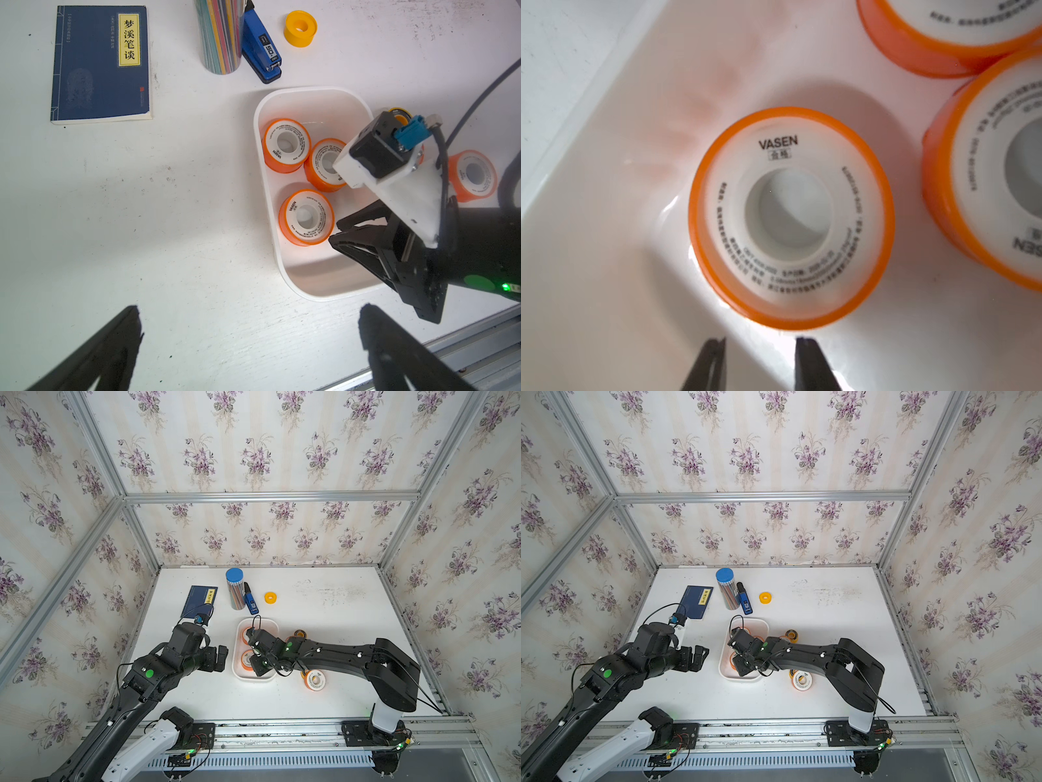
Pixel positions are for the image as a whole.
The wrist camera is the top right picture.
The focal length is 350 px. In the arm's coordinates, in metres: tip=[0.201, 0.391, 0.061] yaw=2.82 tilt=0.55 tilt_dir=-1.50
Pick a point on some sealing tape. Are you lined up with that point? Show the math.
Sealing tape: at (789, 216)
Spot straight below the gripper: (768, 328)
Offset right in the image ≈ 0.003 m
Offset up in the image ≈ 0.032 m
Image right, in the arm's axes = (cos(yaw), sin(yaw)) = (cos(2.82), sin(2.82)) = (-0.949, 0.316)
Image up, in the arm's axes = (-sin(yaw), cos(yaw)) = (-0.316, -0.949)
Move = offset right * image right + offset up * image up = 0.003 * (-0.949, 0.316) + 0.032 * (-0.316, -0.949) = (-0.013, -0.029) m
New position = tip + move = (0.201, 0.391) + (-0.013, -0.029) = (0.188, 0.362) m
Length of the move = sqrt((-0.013)^2 + (-0.029)^2) = 0.032 m
Lined up (within 0.02 m)? 0.032 >= 0.02, so no
